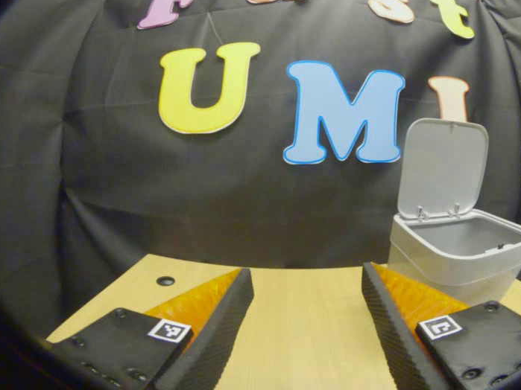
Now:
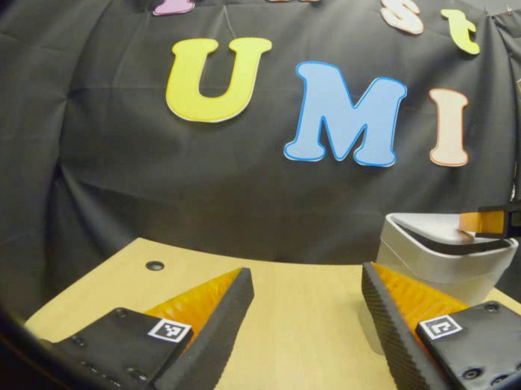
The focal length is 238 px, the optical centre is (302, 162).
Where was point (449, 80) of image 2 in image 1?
[447, 66]
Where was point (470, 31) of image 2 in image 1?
[462, 16]
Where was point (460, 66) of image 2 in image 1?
[456, 52]
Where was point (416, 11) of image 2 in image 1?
[404, 0]
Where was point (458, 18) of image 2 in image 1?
[448, 3]
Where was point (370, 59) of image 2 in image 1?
[363, 52]
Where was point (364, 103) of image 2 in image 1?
[361, 98]
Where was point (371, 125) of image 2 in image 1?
[371, 120]
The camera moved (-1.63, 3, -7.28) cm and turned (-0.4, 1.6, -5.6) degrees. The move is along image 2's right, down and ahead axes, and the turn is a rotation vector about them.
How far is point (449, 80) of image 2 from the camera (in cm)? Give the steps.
In image 1: (447, 66)
Lens distortion: too large to triangulate
Estimated depth ≈ 71.8 cm
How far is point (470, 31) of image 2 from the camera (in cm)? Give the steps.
In image 1: (462, 16)
Lens distortion: too large to triangulate
Estimated depth ≈ 72.6 cm
